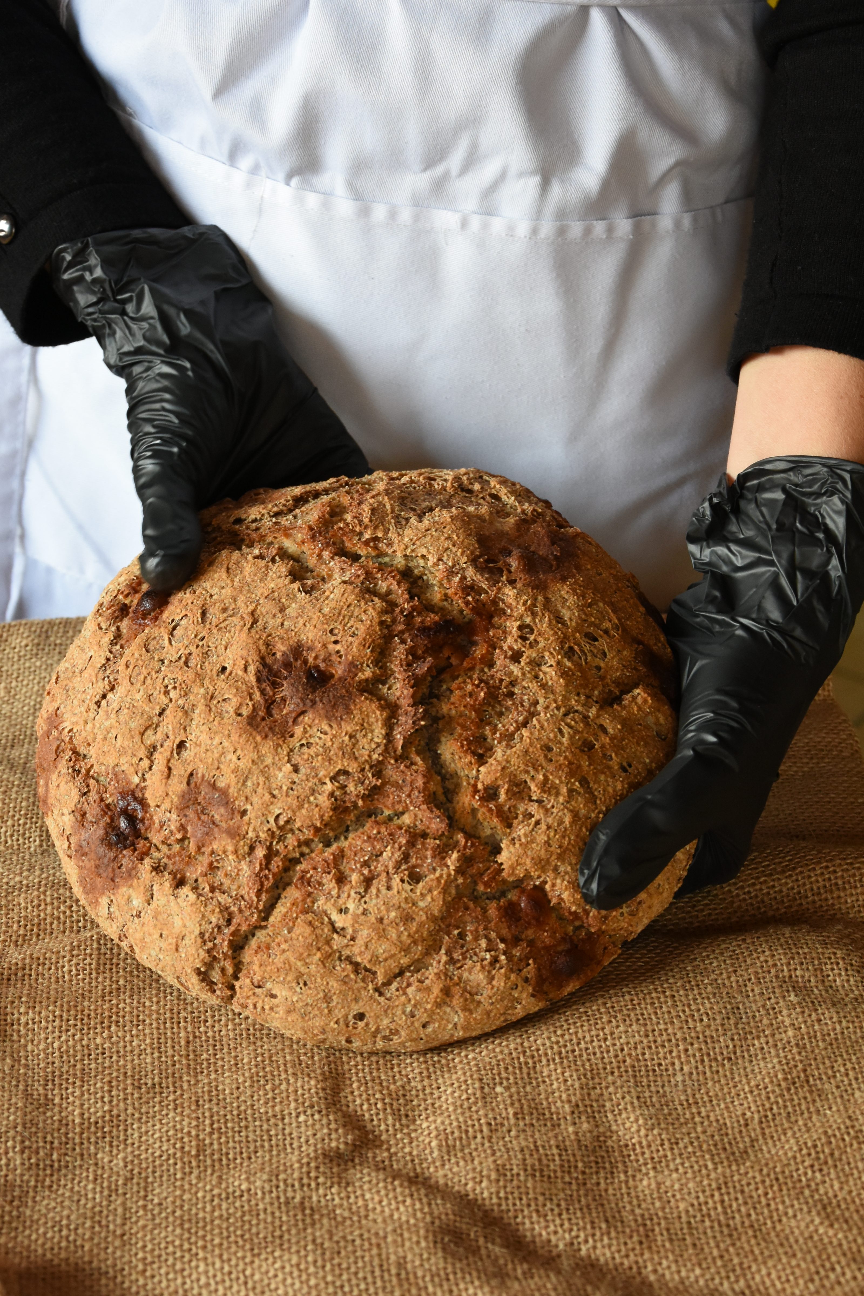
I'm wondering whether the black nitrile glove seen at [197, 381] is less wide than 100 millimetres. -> yes
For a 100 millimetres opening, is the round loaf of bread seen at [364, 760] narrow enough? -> no
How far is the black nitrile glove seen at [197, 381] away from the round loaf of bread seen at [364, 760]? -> 237 millimetres
